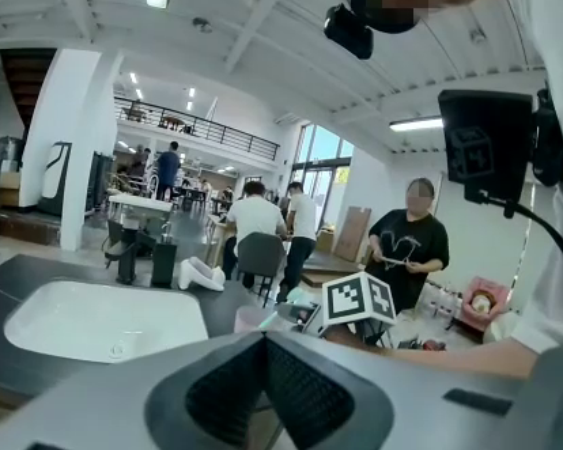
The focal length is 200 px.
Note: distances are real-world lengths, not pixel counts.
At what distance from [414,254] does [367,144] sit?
303.7 centimetres

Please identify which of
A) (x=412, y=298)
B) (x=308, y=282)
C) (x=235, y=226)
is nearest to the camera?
(x=412, y=298)

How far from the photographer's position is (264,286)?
2.371m

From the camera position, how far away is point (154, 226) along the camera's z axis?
2.130 meters

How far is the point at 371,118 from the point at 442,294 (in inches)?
122.76

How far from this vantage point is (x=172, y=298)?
0.498 meters

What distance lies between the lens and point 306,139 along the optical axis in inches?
205.84

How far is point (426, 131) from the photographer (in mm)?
2853

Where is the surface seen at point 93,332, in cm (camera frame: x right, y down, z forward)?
(-37.8, 21.8, 28.5)

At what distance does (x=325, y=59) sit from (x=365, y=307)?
2.638 meters

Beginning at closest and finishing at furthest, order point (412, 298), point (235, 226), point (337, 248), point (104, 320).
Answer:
point (104, 320), point (412, 298), point (235, 226), point (337, 248)

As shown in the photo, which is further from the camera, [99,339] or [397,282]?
[397,282]

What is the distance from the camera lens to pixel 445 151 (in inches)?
126.53

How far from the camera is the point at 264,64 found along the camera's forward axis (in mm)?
2264

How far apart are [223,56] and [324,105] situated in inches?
65.76

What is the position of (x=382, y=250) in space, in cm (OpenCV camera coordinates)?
(76.8, 19.0, 148.3)

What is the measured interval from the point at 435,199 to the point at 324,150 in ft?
9.297

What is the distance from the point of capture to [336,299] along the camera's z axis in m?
0.279

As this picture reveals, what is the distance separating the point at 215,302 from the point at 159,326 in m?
0.197

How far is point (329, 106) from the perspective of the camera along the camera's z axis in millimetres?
3030

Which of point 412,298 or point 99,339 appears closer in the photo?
point 99,339

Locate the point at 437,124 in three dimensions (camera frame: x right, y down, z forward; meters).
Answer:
(1.815, -1.168, 1.986)

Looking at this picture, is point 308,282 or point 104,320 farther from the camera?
point 308,282
